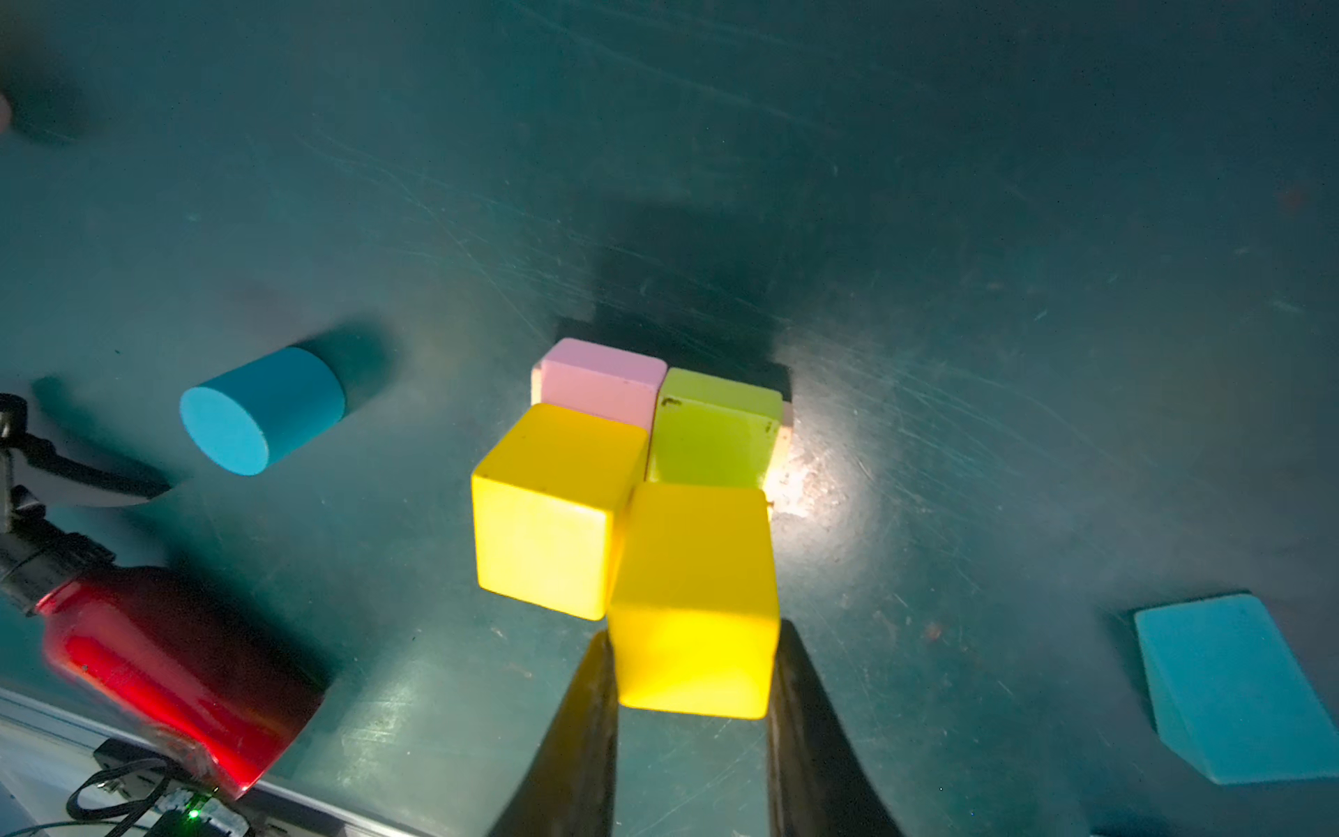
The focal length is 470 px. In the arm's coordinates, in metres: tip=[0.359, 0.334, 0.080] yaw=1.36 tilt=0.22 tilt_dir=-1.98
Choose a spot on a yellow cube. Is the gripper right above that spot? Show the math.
Yellow cube: at (555, 480)
Where the gripper would land: (669, 651)
Error right in the picture ≈ -0.026 m
Error up in the picture ≈ 0.029 m
Picture right, in the arm's axes = (cos(yaw), sin(yaw)) = (cos(1.36), sin(1.36)) = (0.209, 0.978)
Picture up, in the arm's axes = (-sin(yaw), cos(yaw)) = (-0.978, 0.209)
Move = error right * picture right + error up * picture up = -0.026 * (0.209, 0.978) + 0.029 * (-0.978, 0.209) = (-0.034, -0.019) m
Goal = tip + move = (0.359, 0.334) + (-0.034, -0.019) = (0.325, 0.315) m
Distance to move = sqrt((-0.034)^2 + (-0.019)^2) = 0.039 m
Lined up (within 0.02 m)? 0.039 >= 0.02, so no
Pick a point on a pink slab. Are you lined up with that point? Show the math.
Pink slab: at (593, 379)
Where the gripper would land: (669, 651)
Error right in the picture ≈ -0.026 m
Error up in the picture ≈ 0.039 m
Picture right, in the arm's axes = (cos(yaw), sin(yaw)) = (cos(1.36), sin(1.36)) = (0.209, 0.978)
Picture up, in the arm's axes = (-sin(yaw), cos(yaw)) = (-0.978, 0.209)
Move = error right * picture right + error up * picture up = -0.026 * (0.209, 0.978) + 0.039 * (-0.978, 0.209) = (-0.044, -0.017) m
Goal = tip + move = (0.359, 0.334) + (-0.044, -0.017) = (0.315, 0.317) m
Distance to move = sqrt((-0.044)^2 + (-0.017)^2) = 0.047 m
Lined up (within 0.02 m)? 0.047 >= 0.02, so no
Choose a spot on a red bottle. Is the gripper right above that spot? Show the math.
Red bottle: at (141, 637)
Where the gripper would land: (669, 651)
Error right in the picture ≈ -0.249 m
Error up in the picture ≈ -0.099 m (measured parallel to the ground, though from here the point appears above the landing spot)
Picture right, in the arm's axes = (cos(yaw), sin(yaw)) = (cos(1.36), sin(1.36)) = (0.209, 0.978)
Picture up, in the arm's axes = (-sin(yaw), cos(yaw)) = (-0.978, 0.209)
Move = error right * picture right + error up * picture up = -0.249 * (0.209, 0.978) + (-0.099) * (-0.978, 0.209) = (0.045, -0.264) m
Goal = tip + move = (0.359, 0.334) + (0.045, -0.264) = (0.404, 0.070) m
Distance to move = sqrt(0.045^2 + (-0.264)^2) = 0.268 m
Lined up (within 0.02 m)? 0.268 >= 0.02, so no
